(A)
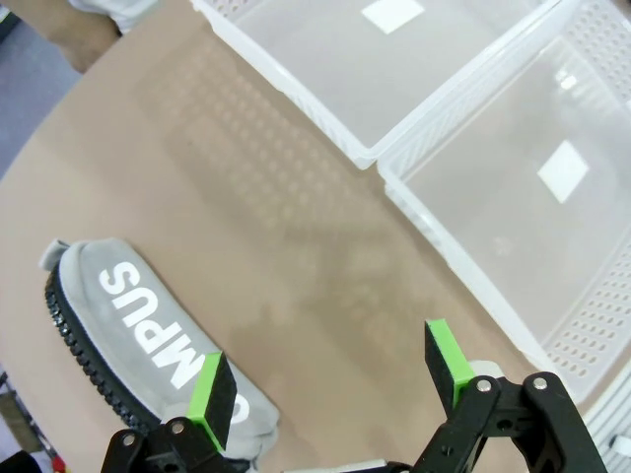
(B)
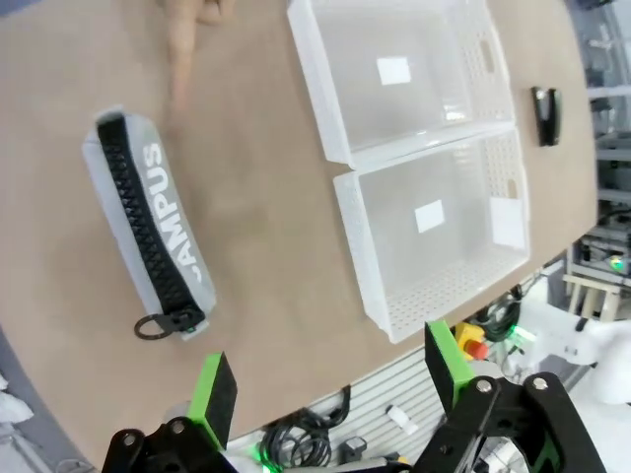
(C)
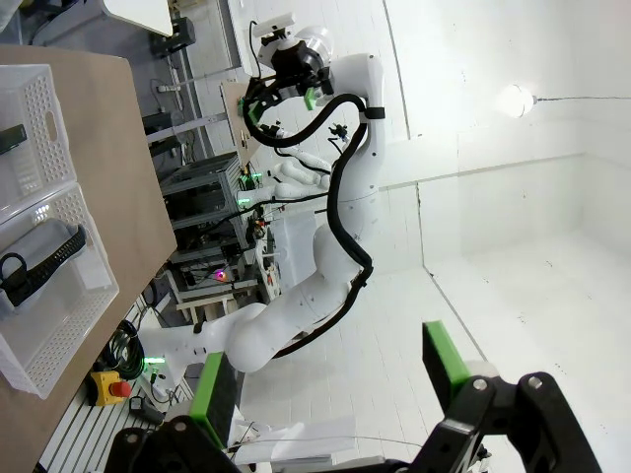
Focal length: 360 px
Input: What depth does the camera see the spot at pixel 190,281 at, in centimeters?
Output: 278.9 centimeters.
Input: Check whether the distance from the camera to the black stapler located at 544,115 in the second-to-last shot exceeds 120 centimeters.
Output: Nope.
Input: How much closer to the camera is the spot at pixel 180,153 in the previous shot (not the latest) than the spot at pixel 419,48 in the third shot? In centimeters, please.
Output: 271.2 centimeters.
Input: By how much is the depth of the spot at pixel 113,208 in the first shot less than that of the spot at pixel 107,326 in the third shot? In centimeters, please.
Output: 35.9 centimeters.
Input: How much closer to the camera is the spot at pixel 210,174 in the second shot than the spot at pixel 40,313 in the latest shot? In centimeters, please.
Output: 10.0 centimeters.
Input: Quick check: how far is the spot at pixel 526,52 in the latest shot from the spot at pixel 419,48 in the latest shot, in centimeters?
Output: 128.1 centimeters.
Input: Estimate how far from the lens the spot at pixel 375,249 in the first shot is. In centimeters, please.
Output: 26.6 centimeters.
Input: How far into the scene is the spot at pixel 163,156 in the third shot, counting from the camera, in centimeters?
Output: 284.4 centimeters.
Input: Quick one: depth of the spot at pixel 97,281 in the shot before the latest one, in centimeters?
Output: 32.6 centimeters.
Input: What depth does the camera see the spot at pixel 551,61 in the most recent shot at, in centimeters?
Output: 298.1 centimeters.
